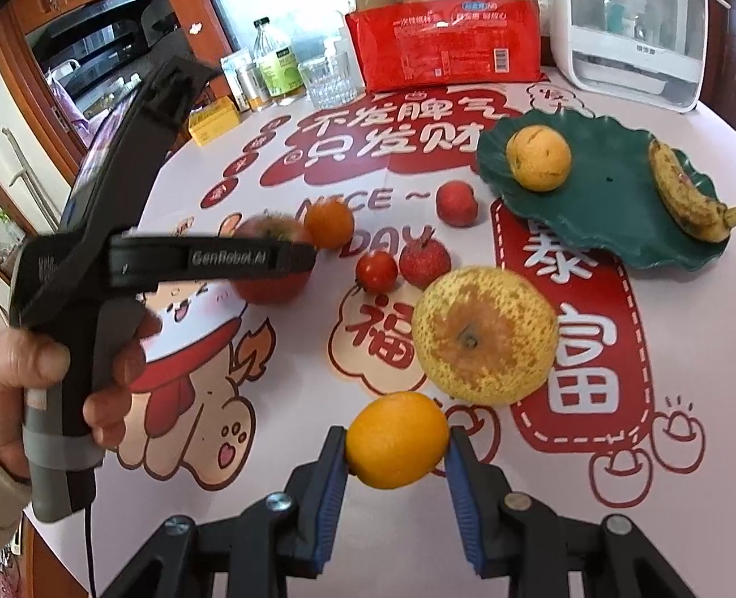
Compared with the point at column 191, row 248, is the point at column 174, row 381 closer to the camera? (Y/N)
N
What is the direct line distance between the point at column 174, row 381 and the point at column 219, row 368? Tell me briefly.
Somewhere around 47 mm.
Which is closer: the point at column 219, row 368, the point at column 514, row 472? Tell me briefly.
Should be the point at column 514, row 472.
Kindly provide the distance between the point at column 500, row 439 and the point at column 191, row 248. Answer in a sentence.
They're about 165 mm apart.
